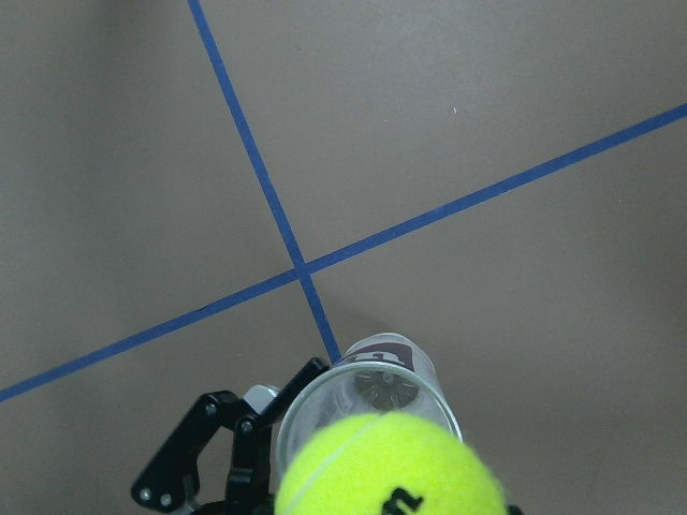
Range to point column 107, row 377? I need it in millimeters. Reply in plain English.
The camera is separated from point column 107, row 377 by 443 millimetres.

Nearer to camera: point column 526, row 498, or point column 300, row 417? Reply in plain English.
Between point column 300, row 417 and point column 526, row 498, the nearer to the camera turns out to be point column 300, row 417.

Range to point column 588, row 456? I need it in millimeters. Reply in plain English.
By my estimate, point column 588, row 456 is 386 millimetres from the camera.

